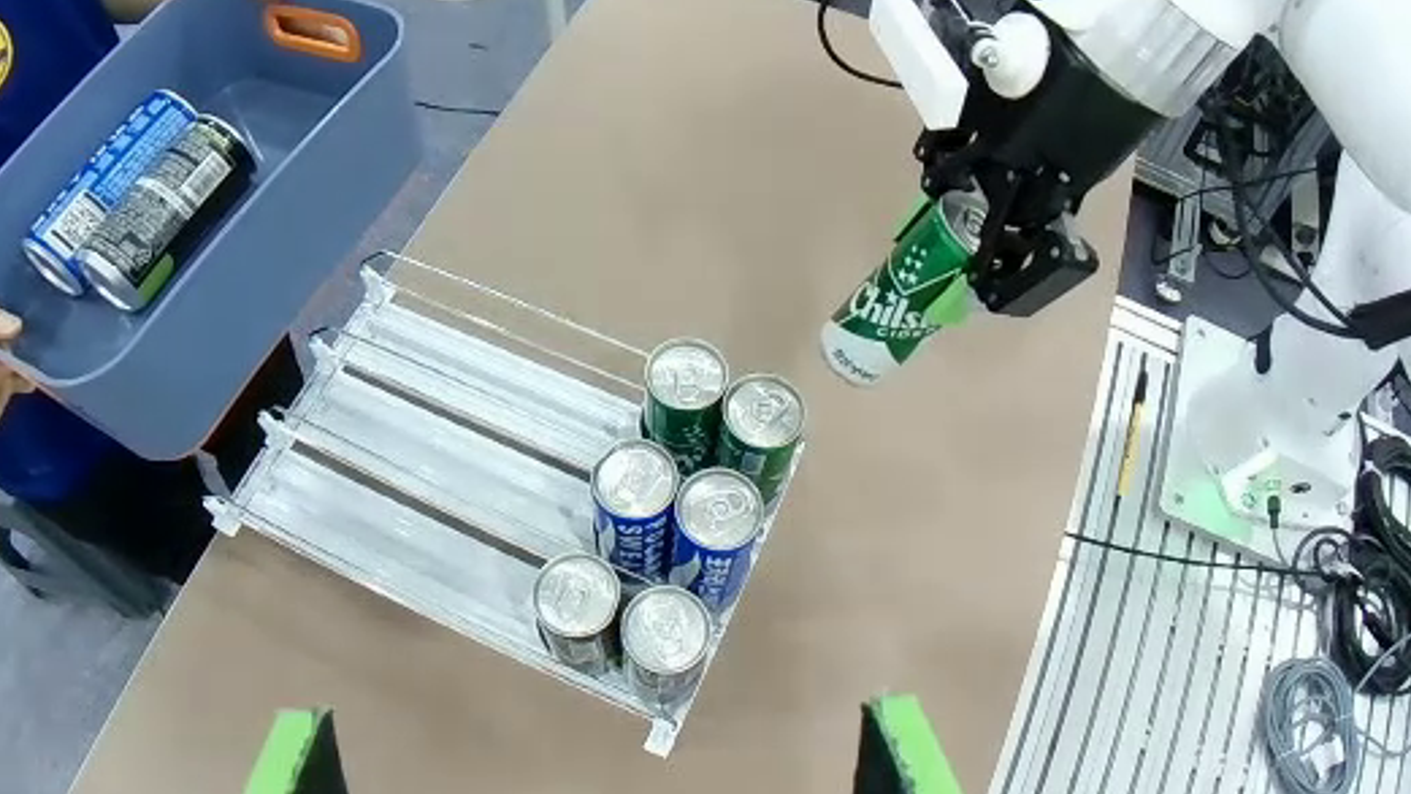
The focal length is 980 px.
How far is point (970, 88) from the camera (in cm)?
41.5
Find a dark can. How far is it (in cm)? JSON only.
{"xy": [193, 185], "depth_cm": 53.0}
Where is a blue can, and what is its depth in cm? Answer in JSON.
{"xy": [161, 117], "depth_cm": 54.3}
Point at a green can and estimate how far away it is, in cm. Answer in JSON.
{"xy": [914, 294], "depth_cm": 51.8}
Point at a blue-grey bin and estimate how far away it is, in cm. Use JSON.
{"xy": [155, 375], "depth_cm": 46.6}
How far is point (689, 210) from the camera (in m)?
0.84
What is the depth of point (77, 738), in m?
1.48
